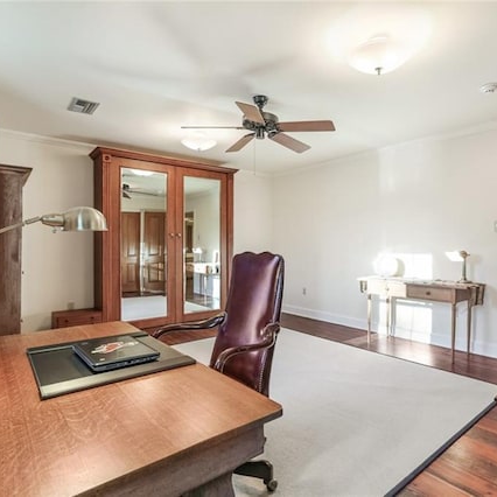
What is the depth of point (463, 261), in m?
3.895
